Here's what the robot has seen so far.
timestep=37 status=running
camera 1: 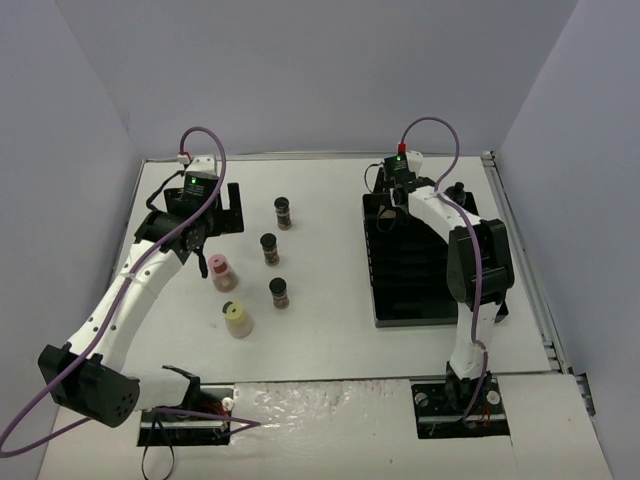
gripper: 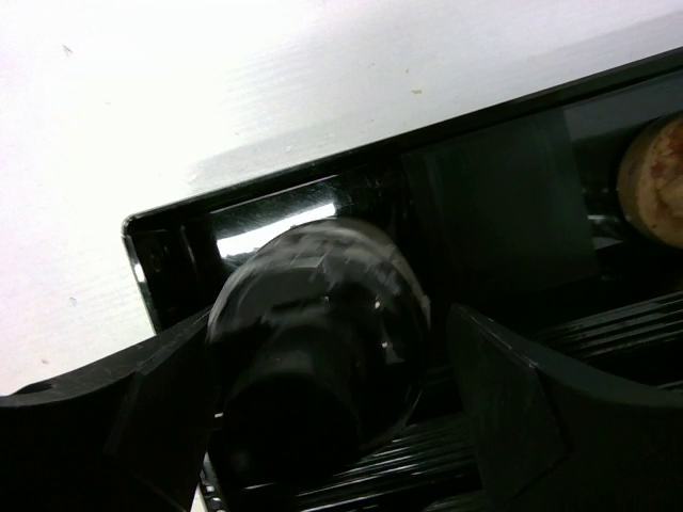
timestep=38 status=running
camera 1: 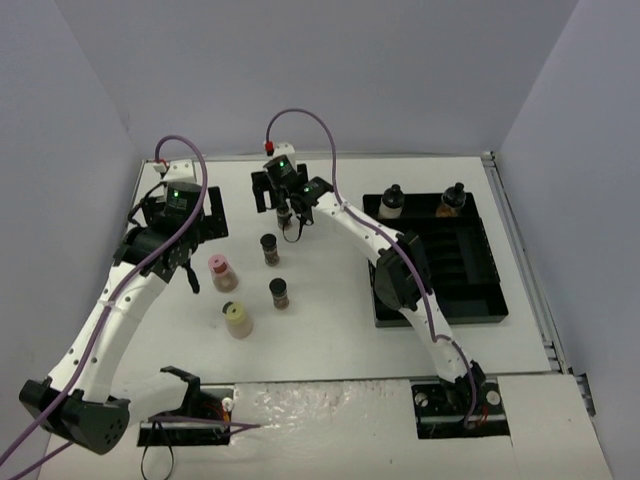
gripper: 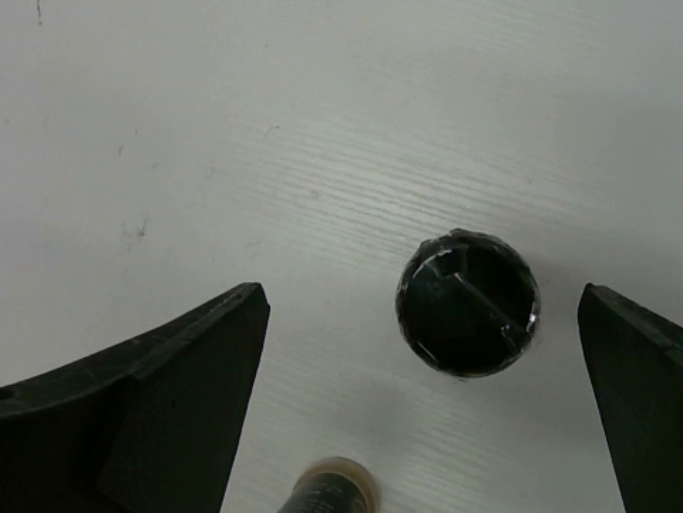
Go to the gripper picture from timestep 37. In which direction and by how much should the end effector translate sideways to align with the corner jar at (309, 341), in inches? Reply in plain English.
0.2 inches to the left, roughly.
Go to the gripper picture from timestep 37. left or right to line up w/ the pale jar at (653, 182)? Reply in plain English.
I'm going with right.
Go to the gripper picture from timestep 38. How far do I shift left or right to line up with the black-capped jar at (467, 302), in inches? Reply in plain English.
0.5 inches to the right to line up with the black-capped jar at (467, 302).
